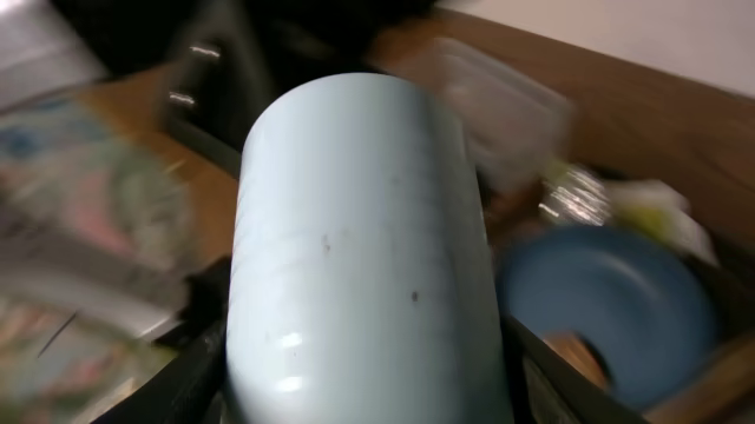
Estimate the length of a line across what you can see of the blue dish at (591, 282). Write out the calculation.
Real span ≈ 12.4 cm
Edges: (584, 337), (656, 243)
Apparent span = sqrt((656 - 584)^2 + (337 - 243)^2) = 118 px
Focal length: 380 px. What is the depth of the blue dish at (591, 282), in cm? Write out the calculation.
Depth = focal length * real span / apparent span = 380 * 12.4 / 118 = 39.9 cm
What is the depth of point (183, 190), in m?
0.947
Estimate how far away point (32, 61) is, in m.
0.205
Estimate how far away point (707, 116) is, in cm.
51.3
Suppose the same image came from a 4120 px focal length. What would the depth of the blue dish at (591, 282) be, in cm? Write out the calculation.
Depth = focal length * real span / apparent span = 4120 * 12.4 / 118 = 432.9 cm
